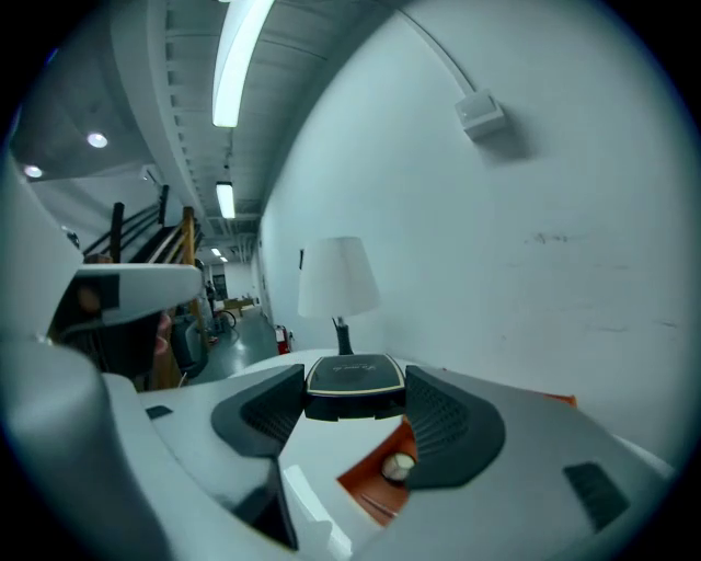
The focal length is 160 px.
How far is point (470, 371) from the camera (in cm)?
30.6
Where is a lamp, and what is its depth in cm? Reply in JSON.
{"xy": [336, 281], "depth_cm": 32.8}
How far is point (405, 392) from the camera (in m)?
0.08
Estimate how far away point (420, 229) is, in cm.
38.1
